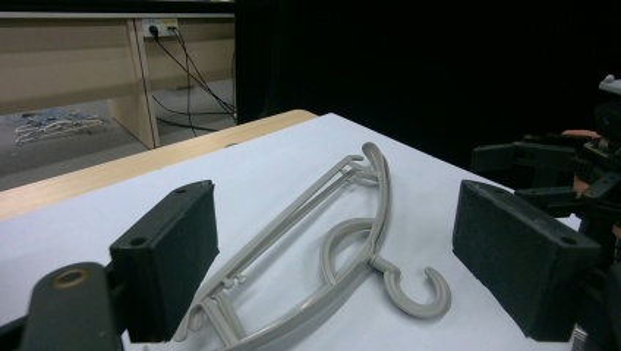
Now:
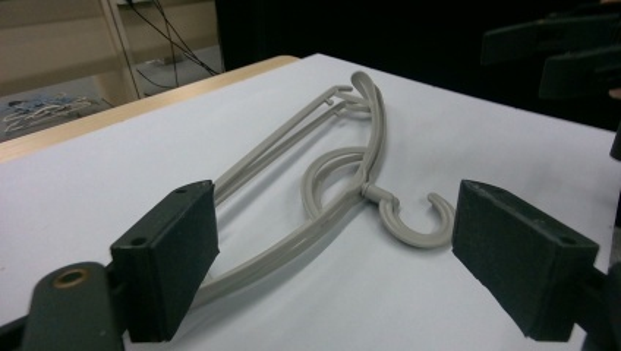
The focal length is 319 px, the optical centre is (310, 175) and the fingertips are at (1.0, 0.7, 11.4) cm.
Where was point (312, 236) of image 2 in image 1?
[328, 300]
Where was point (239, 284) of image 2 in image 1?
[264, 340]
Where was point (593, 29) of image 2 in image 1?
[560, 157]
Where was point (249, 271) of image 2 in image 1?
[273, 329]
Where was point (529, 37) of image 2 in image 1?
[508, 155]
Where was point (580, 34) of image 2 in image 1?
[551, 158]
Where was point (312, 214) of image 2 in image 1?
[328, 279]
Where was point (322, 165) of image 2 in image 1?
[337, 232]
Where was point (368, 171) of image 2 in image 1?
[375, 242]
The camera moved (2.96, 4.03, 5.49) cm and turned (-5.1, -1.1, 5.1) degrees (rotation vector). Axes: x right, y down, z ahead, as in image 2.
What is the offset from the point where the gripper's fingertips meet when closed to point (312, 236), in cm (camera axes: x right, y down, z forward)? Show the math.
In image 1: (328, 300)
Lens distortion: small
Without the rotation = (328, 300) rotated by (5.1, 1.1, -5.1) degrees = (343, 266)
Disparity in x = 343 − 312 = 31 px
Pixels from centre = 343 − 310 = 33 px
Depth = (focal length × move right − pixels from centre × move ahead) / disparity = (319 × 2.96 − 33 × 5.49) / 31 = (944.24 − 181.17) / 31 = 763.07 / 31 = 24.6 cm
Right of the camera = (x − centre x) × depth / focal length = (312 − 310) × 24.6 / 319 = 0.2 cm
Down from the camera = (y − centre y) × depth / focal length = (236 − 175) × 24.6 / 319 = 4.7 cm
From the fingertips = (right, down, depth) − fingertips = (0.2, 4.7, 24.6) − (1.0, 0.7, 11.4) = (-0.8, 4.0, 13.2) cm
Between the fingers? no
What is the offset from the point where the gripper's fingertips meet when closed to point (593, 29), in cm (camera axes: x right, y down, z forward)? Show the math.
In image 1: (560, 157)
Lens distortion: small
Without the rotation = (560, 157) rotated by (5.1, 1.1, -5.1) degrees = (569, 105)
Disparity in y = 105 − 29 = 76 px
Pixels from centre = 105 − 175 = -70 px
Depth = (focal length × move down − pixels from centre × move ahead) / disparity = (319 × 4.03 − (-70) × 5.49) / 76 = (1285.57 − (-384.3)) / 76 = 1669.87 / 76 = 22.0 cm
Right of the camera ≈ 19.7 cm
Down from the camera ≈ -10.2 cm
From the fingertips = (right, down, depth) − fingertips = (19.7, -10.2, 22.0) − (1.0, 0.7, 11.4) = (18.7, -10.9, 10.6) cm
Between the fingers? no
